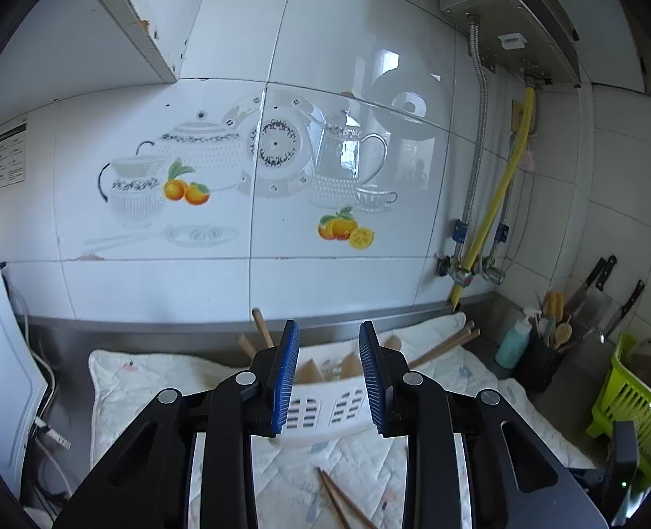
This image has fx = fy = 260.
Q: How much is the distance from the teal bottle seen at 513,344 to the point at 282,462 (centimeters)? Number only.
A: 55.8
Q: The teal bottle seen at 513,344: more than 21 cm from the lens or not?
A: Yes.
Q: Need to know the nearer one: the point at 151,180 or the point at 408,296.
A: point at 151,180
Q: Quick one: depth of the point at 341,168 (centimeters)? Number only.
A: 36.6
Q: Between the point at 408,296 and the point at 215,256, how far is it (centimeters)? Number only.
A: 37.6
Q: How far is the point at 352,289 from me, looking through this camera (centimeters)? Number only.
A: 45.6
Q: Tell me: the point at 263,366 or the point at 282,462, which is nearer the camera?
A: point at 263,366
